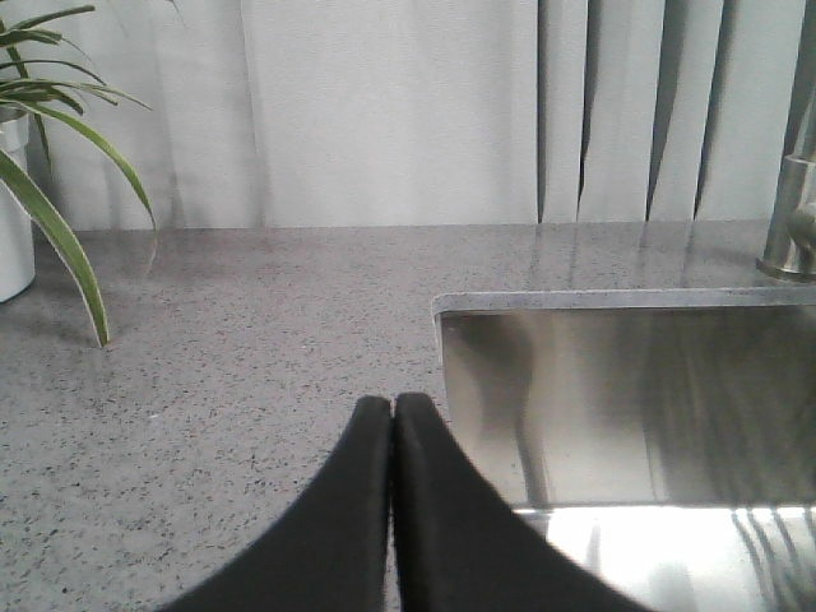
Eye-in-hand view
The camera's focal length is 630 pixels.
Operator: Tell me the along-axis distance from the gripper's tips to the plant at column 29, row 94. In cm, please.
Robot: Roughly 36.5 centimeters.
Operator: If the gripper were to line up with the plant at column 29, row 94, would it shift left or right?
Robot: Left.
